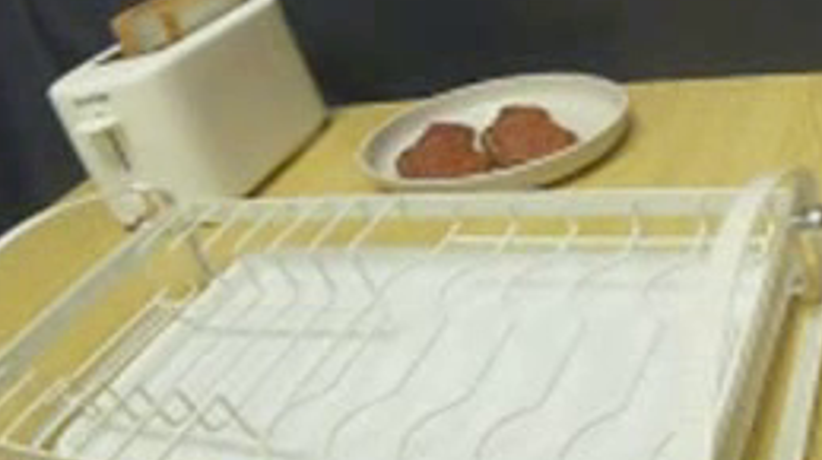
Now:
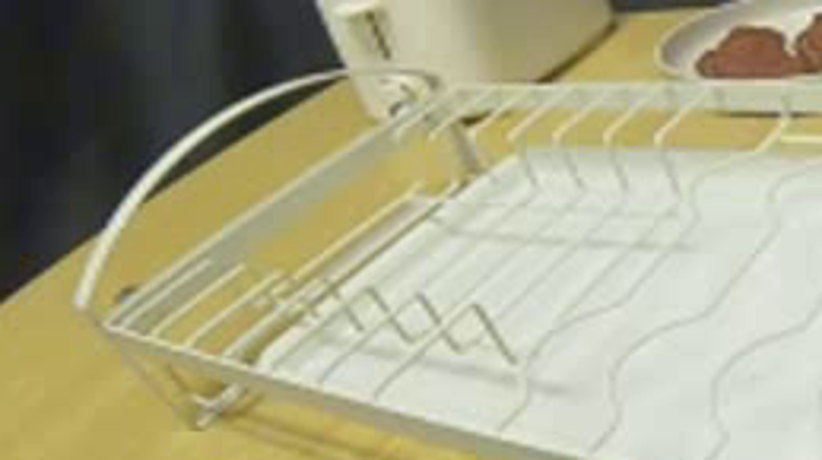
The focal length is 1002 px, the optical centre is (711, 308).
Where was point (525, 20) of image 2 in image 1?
[245, 127]
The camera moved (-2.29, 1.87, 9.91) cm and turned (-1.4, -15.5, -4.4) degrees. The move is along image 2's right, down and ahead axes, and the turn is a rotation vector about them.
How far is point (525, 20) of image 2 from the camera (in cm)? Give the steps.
Same point in image 1: (245, 127)
Lens distortion: too large to triangulate
Depth ≈ 65.8 cm
